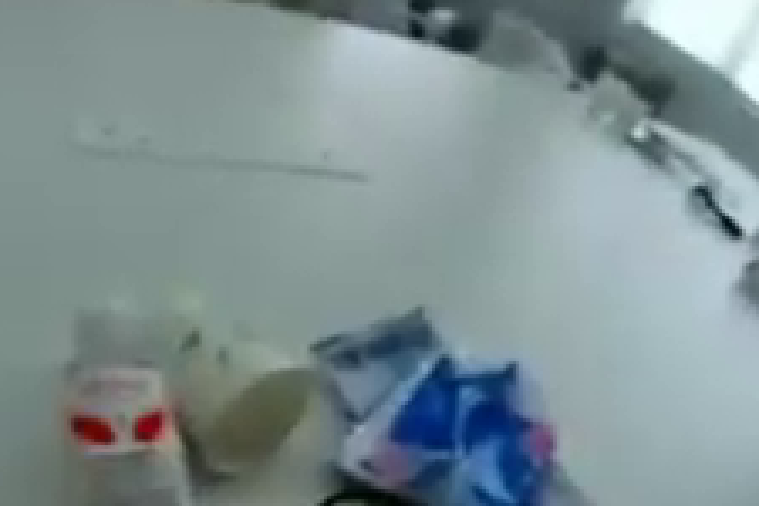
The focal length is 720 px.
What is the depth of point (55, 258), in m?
0.46
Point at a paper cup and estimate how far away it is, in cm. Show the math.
Location: (241, 389)
Opposite edges: (213, 473), (256, 342)
Span in the image = sqrt((256 - 213)^2 + (473 - 342)^2) = 138 px
Real span: about 7.1 cm
Depth = focal length * real span / span in the image = 720 * 7.1 / 138 = 37.0 cm
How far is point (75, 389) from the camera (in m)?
0.32
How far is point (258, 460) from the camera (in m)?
0.39
